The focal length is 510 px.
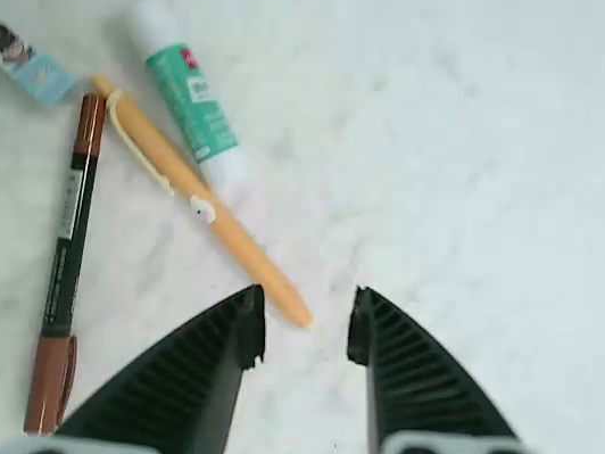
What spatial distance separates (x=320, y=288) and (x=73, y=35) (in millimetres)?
155

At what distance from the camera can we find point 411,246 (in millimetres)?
260

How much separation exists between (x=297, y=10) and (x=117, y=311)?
0.160 m

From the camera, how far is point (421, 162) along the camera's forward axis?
26.0cm

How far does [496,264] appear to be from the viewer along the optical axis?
27.4cm

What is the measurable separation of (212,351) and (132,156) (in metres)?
0.140

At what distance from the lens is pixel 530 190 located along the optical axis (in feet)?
0.914

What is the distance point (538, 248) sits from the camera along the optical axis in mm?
281

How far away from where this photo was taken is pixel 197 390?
3.68 inches

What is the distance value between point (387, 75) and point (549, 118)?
97 millimetres

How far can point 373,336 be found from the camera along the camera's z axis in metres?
0.112

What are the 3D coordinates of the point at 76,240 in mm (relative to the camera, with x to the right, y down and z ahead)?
(-92, 6, 208)

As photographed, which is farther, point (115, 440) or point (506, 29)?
point (506, 29)

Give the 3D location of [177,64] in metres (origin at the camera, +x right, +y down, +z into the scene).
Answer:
(-0.052, -0.068, 0.213)

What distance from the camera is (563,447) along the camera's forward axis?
29.1 cm

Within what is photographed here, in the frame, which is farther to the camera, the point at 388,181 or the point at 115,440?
the point at 388,181

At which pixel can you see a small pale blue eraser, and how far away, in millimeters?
(0, 36), 197 millimeters

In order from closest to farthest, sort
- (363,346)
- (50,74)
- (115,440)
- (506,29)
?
(115,440) → (363,346) → (50,74) → (506,29)
